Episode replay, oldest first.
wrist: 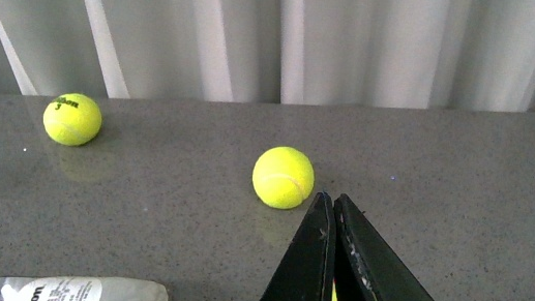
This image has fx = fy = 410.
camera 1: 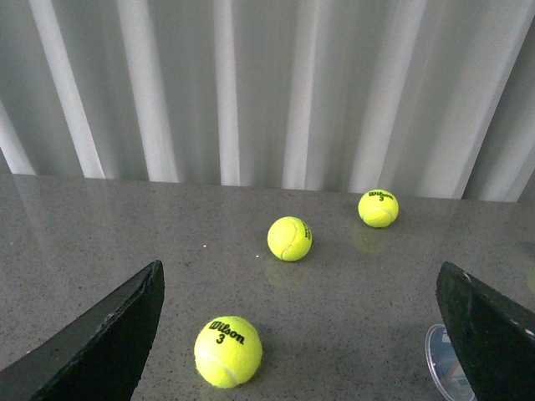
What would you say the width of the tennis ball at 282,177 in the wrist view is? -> about 2.6 in
